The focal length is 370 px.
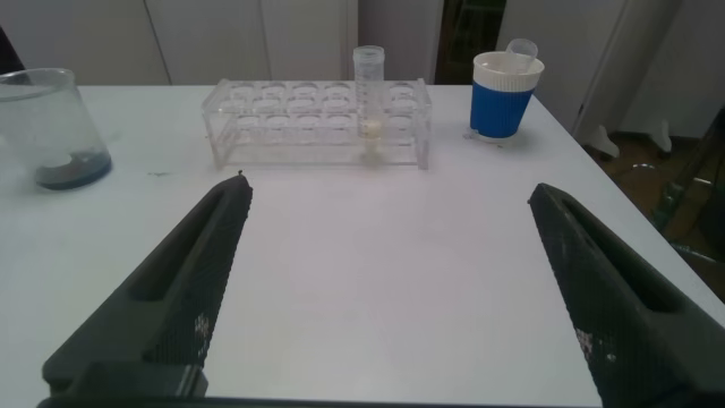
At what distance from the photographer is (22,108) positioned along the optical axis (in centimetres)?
32.5

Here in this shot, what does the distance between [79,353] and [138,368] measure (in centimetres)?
1.2

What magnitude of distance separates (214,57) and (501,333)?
4.601ft

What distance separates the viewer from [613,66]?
1436 mm

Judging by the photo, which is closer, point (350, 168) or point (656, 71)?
point (350, 168)

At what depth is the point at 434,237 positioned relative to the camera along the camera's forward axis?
1.078 ft

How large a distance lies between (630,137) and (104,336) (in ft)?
7.460

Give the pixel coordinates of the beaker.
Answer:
(47, 125)

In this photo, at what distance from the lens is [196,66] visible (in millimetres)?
1362

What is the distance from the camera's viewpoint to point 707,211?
1269 mm

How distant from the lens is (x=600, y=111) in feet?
5.276

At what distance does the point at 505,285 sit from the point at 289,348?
170mm

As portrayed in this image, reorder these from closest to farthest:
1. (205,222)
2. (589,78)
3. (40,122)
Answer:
(205,222)
(40,122)
(589,78)

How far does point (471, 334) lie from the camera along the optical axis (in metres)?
0.254

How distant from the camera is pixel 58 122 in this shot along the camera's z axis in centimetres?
34.8

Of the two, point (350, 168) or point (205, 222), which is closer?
point (205, 222)

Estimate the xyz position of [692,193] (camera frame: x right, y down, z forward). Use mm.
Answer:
(1320, -60, 1443)

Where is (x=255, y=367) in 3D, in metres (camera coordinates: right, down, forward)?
(-0.068, 0.103, 0.237)
